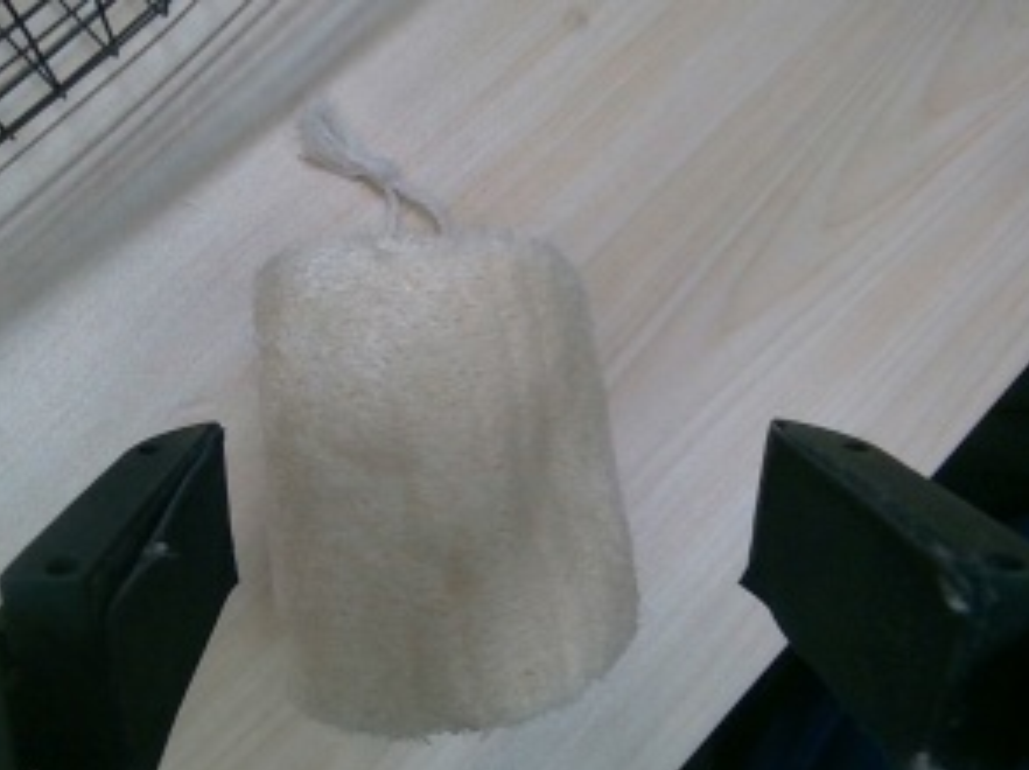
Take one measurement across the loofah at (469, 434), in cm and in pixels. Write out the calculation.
Actual span ≈ 5.7 cm
Edge pixels: (266, 466), (602, 414)
Span in the image = √((602 − 266)² + (466 − 414)²) = 340 px
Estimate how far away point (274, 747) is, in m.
0.172
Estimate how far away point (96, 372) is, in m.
0.160
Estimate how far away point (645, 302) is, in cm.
18.6
